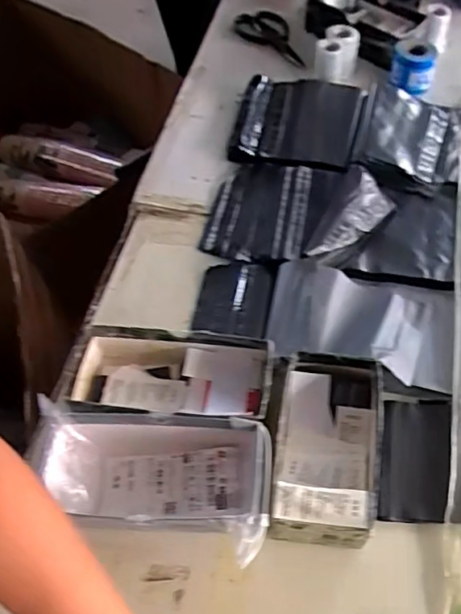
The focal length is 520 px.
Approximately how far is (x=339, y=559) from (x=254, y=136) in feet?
2.260

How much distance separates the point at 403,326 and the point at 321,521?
306mm

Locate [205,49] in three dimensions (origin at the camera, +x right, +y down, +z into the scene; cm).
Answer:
(-2.8, -39.8, 103.9)

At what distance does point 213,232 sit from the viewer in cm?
84.3

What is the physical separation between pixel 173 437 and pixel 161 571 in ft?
0.495

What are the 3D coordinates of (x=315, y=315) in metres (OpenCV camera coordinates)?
(0.114, 0.023, 0.691)

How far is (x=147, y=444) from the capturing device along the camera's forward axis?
593 mm

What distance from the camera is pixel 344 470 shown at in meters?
0.563

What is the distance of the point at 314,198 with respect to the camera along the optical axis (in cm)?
85.9

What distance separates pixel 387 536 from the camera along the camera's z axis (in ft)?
1.698

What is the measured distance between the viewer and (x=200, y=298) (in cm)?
75.6

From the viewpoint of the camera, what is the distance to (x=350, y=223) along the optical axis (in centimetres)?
79.4

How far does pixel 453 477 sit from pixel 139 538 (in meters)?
0.360

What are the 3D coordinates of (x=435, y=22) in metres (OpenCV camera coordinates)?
(0.367, -0.460, 1.028)

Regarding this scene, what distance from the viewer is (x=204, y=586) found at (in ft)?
1.632

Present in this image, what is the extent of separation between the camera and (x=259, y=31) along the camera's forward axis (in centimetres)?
108.4

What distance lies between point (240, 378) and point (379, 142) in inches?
19.01
